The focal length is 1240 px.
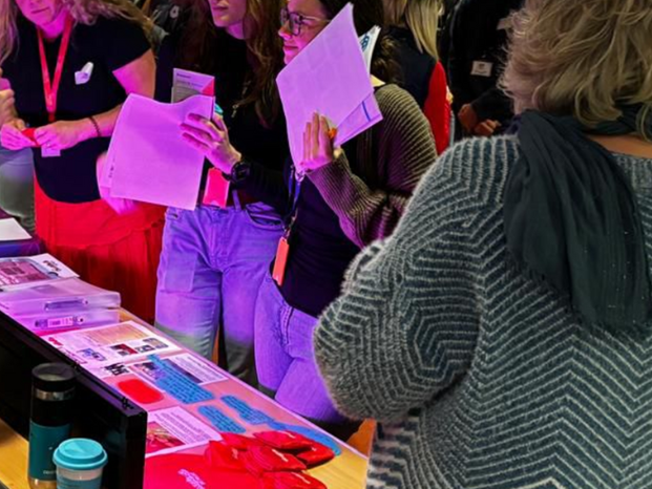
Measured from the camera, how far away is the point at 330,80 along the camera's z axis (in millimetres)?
2362

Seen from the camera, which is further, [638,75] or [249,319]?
[249,319]

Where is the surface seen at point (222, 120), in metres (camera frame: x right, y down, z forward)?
(-0.24, -0.28, 2.82)

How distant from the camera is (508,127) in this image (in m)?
1.53

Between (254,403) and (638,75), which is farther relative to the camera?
(254,403)

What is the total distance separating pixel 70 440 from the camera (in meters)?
2.09

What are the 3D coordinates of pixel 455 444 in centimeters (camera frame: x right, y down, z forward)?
(14, 22, 142)

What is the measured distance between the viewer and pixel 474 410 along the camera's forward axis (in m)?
1.40

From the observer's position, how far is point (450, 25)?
592 centimetres

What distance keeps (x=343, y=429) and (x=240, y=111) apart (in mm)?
783

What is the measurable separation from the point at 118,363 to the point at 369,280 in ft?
4.15

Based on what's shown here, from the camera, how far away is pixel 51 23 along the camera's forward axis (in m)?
3.04

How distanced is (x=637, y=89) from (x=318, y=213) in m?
1.24

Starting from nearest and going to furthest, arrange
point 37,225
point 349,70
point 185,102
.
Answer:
point 349,70, point 185,102, point 37,225

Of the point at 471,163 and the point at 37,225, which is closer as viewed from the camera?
the point at 471,163

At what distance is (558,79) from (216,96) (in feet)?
5.66

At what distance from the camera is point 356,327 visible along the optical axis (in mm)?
1415

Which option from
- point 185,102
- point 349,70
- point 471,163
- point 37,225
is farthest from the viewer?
point 37,225

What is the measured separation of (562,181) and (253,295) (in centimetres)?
160

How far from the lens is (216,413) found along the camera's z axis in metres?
2.41

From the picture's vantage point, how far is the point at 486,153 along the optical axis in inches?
54.3

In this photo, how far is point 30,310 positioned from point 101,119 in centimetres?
65

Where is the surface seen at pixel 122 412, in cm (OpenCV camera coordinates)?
(-33, 28, 203)
